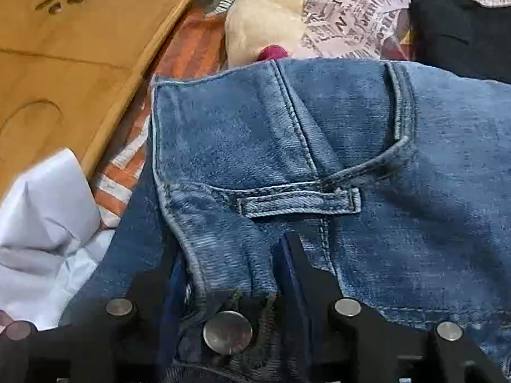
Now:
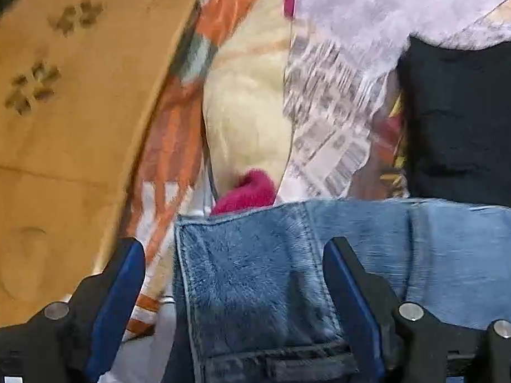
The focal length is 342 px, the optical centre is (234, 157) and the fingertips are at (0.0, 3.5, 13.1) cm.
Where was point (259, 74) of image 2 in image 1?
[281, 1]
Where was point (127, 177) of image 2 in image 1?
[144, 65]
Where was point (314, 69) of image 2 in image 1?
out of view
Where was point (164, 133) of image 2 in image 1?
[185, 43]
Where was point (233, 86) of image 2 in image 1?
[255, 5]
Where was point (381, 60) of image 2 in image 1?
out of view
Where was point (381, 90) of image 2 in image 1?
[392, 23]
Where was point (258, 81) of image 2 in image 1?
[280, 5]
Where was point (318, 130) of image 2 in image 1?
[331, 45]
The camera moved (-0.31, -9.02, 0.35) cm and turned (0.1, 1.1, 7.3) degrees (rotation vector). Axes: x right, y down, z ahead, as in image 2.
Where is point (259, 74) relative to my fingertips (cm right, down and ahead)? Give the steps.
Same point in image 1: (281, 1)
Lens distortion: too large to triangulate
Depth by eye ≈ 33.7 cm
Right of the camera ≈ 2.5 cm
Down from the camera ≈ -8.4 cm
From the fingertips = (right, down, depth) - fingertips = (2.5, -8.4, 33.7) - (0.0, 3.5, 13.1) = (2.5, -11.9, 20.6) cm
Between the fingers? no
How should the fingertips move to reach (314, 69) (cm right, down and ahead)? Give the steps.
Same point in image 1: out of view, so can't triangulate
Depth by eye ≈ 31.7 cm
Right of the camera ≈ 7.7 cm
Down from the camera ≈ -8.5 cm
From the fingertips = (right, down, depth) - fingertips = (7.7, -8.5, 31.7) - (0.0, 3.5, 13.1) = (7.7, -12.0, 18.6) cm
Between the fingers? no
